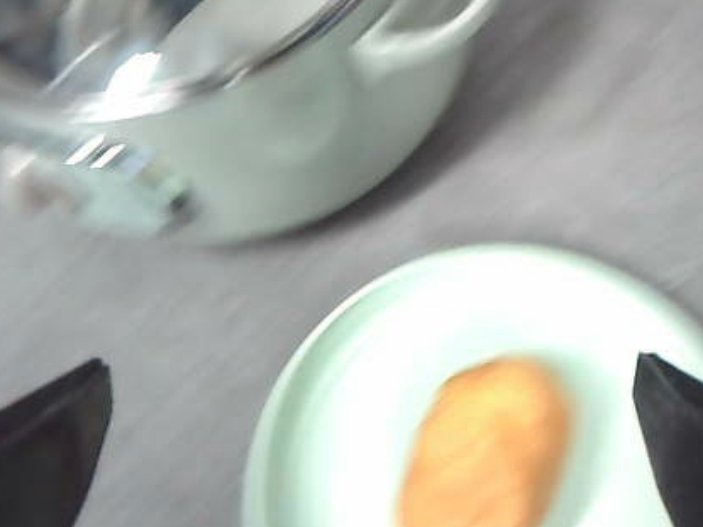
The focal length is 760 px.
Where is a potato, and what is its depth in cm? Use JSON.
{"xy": [488, 453], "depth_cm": 27.4}
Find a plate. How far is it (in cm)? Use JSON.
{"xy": [349, 399], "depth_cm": 34.2}
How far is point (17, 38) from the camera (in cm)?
37.7
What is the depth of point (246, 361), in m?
0.37
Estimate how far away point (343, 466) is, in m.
0.33
